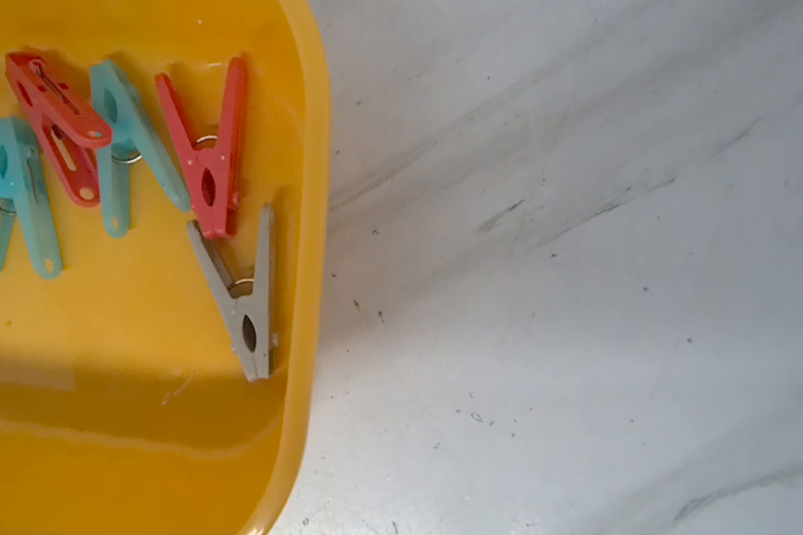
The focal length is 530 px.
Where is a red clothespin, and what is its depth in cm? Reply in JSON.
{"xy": [68, 125], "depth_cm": 18.2}
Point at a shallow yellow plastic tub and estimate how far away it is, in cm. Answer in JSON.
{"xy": [42, 436], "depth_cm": 20.5}
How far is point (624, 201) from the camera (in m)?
0.169
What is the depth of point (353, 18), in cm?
17.9
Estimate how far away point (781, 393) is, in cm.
16.5
